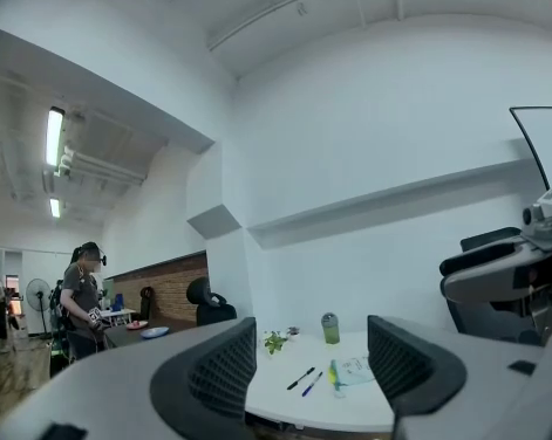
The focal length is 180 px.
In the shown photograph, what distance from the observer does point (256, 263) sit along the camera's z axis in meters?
1.178

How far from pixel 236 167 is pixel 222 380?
1.322 meters

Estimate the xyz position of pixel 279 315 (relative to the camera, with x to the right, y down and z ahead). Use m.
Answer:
(0.005, 0.660, 1.133)

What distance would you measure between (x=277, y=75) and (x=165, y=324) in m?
2.625

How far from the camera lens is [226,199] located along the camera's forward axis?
3.696 feet

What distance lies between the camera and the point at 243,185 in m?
1.268

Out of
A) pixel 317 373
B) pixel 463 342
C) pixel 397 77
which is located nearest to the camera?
pixel 463 342

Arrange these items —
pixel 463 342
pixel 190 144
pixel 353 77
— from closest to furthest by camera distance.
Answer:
pixel 463 342 < pixel 353 77 < pixel 190 144

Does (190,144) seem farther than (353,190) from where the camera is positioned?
Yes

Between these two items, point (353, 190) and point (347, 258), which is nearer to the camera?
point (353, 190)

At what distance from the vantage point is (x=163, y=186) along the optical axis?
2.117 m

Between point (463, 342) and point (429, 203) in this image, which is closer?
point (463, 342)

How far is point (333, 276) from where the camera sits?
3.224ft

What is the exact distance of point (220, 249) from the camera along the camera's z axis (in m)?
1.267

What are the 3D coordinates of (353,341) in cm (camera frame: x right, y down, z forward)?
(35.5, 59.7, 69.0)

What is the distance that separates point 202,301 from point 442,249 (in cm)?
138.3

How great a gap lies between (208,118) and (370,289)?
1617mm

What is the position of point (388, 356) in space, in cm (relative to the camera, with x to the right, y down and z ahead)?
(4.8, 6.3, 5.6)

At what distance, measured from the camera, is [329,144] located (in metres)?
0.966

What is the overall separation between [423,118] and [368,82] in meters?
0.452

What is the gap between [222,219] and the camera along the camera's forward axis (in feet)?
3.859

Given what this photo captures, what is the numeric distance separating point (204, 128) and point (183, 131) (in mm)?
152

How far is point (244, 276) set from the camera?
3.650 ft
